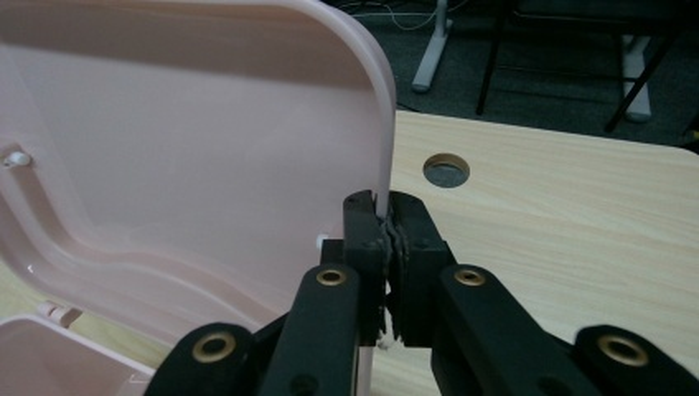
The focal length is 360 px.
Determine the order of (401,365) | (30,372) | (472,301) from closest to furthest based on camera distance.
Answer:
1. (472,301)
2. (30,372)
3. (401,365)

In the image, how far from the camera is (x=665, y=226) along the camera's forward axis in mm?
322

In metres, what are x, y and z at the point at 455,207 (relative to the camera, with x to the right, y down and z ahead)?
(0.107, 0.010, 0.360)

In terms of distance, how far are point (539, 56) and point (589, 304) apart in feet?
4.852

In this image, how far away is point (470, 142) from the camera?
1.337 ft

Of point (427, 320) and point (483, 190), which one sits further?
point (483, 190)

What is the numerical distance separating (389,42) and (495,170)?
4.781 feet

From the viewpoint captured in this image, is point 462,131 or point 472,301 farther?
point 462,131

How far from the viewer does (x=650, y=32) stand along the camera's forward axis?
35.82 inches

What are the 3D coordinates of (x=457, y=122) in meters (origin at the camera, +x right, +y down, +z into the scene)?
(0.130, -0.089, 0.430)

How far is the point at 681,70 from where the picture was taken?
1.361 meters

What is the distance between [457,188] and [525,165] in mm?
79

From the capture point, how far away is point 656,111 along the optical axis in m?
1.257

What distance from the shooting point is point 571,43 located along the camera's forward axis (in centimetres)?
150.0

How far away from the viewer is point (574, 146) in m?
0.388

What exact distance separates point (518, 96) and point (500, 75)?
0.457 ft

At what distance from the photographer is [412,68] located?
4.987 ft
